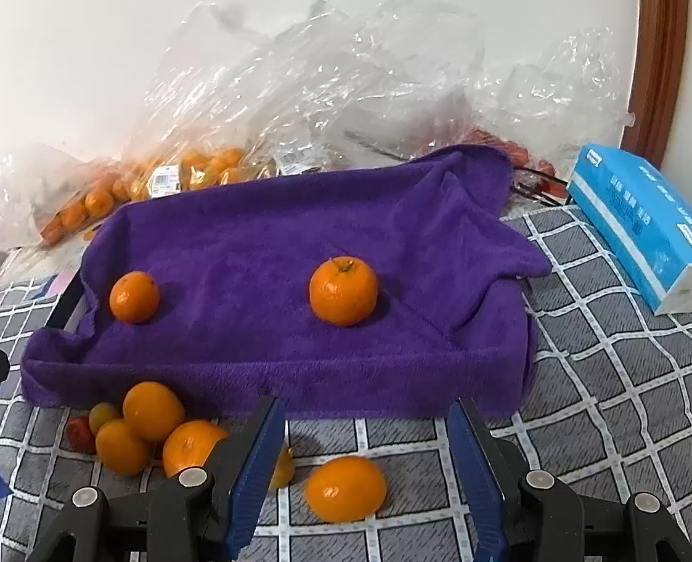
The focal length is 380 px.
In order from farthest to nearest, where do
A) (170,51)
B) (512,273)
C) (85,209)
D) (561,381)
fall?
(85,209)
(170,51)
(512,273)
(561,381)

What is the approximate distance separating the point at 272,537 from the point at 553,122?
1.481 feet

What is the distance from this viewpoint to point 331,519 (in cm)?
14.4

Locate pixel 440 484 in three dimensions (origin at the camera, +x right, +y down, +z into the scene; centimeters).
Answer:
(4.5, 9.7, 16.0)

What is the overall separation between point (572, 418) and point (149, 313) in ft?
0.936

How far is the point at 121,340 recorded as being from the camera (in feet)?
0.812

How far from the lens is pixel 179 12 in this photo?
345 millimetres

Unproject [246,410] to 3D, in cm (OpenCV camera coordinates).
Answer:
(-5.5, 6.9, 19.3)

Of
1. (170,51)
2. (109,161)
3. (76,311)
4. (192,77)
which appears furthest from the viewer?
(109,161)

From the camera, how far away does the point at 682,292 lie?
0.616 ft

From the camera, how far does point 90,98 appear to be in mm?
399

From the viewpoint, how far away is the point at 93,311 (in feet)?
0.833

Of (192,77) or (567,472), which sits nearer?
(567,472)

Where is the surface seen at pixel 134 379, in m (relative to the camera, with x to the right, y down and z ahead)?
(-0.121, 0.053, 0.187)

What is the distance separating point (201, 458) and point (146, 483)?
0.180 ft

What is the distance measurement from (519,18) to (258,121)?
34.4 cm

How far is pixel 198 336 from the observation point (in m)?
0.244

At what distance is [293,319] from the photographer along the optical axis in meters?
0.247

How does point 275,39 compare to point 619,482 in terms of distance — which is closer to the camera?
point 619,482

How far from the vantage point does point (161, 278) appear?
0.296 meters

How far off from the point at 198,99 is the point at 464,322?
14.28 inches

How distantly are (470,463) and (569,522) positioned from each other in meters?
0.033

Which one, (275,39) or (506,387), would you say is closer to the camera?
(506,387)
